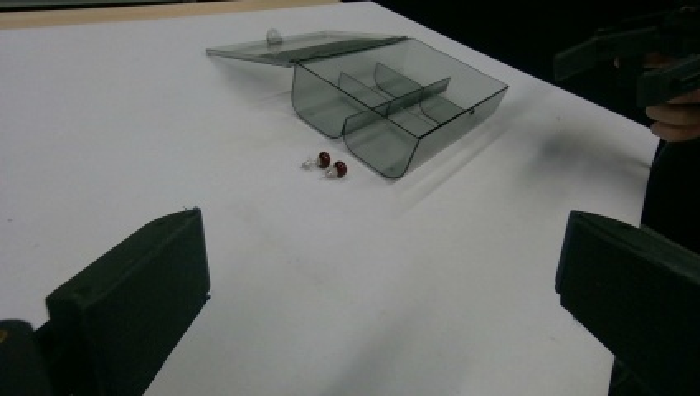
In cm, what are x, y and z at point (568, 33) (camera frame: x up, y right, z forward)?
(25.2, 33.5, 54.5)

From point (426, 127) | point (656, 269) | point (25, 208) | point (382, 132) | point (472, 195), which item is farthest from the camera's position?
point (426, 127)

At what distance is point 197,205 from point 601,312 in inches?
8.19

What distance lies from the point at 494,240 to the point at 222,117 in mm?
230

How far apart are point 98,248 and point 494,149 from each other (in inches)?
12.99

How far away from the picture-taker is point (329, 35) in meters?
0.473

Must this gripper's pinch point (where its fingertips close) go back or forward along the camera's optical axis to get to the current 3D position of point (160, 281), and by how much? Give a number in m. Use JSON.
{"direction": "back", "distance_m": 0.044}

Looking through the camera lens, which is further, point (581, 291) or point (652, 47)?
point (652, 47)

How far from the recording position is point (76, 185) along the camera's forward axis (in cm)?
21.0

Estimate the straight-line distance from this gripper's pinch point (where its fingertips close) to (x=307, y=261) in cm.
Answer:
10.5

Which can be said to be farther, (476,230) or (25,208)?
(476,230)

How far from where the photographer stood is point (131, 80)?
300mm

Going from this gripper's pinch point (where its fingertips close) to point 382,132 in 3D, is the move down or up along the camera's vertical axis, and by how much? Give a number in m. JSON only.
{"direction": "up", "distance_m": 0.055}

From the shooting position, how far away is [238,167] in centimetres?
25.2

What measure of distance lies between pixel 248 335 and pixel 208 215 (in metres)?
0.081

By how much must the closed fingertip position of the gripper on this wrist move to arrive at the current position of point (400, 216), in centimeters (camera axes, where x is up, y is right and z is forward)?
(-0.6, 2.6, 13.9)

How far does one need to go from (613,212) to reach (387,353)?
265 mm

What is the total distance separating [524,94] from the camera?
476 mm

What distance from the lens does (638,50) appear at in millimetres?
302

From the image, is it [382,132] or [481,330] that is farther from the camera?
[382,132]

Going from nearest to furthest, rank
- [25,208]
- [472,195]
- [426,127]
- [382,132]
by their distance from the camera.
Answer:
[25,208] < [382,132] < [472,195] < [426,127]

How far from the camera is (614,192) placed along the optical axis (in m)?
0.343

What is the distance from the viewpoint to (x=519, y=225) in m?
0.275

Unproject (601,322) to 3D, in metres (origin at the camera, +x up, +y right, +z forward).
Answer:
(-0.025, 0.050, 0.071)

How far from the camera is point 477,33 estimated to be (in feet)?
2.031

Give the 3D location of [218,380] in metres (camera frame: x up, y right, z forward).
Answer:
(-0.079, -0.057, 0.154)

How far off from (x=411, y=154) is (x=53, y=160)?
0.229 m
